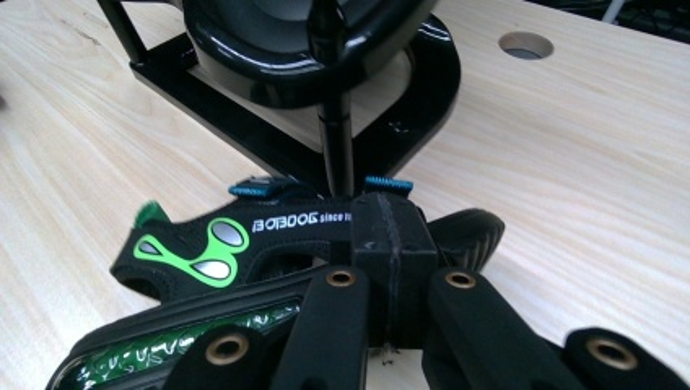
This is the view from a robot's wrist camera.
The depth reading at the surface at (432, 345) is 7.0 cm.
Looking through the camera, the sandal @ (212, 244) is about 14.9 cm away.
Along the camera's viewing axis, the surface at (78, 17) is 40.3 cm out.
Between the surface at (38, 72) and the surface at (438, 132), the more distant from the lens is the surface at (38, 72).
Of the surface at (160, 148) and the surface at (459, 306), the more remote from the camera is the surface at (160, 148).
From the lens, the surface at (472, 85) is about 28.8 cm away.
